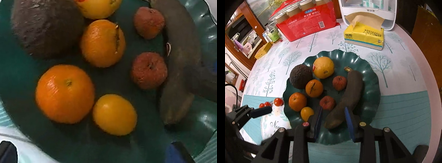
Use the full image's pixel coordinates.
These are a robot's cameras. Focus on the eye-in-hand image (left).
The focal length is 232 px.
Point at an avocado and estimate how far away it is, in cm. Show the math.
Pixel: (44, 21)
Opposite edges: (15, 36), (76, 2)
Apparent span = √((76 − 15)² + (36 − 2)²) = 70 px
Real span ≈ 5.4 cm
Depth = focal length × real span ÷ apparent span = 232 × 5.4 ÷ 70 = 17.9 cm
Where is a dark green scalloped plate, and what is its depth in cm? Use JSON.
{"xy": [14, 63], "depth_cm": 18.4}
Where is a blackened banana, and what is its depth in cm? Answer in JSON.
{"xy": [178, 40], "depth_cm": 20.0}
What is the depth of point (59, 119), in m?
0.167
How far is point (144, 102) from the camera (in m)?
0.199
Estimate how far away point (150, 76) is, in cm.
18.3
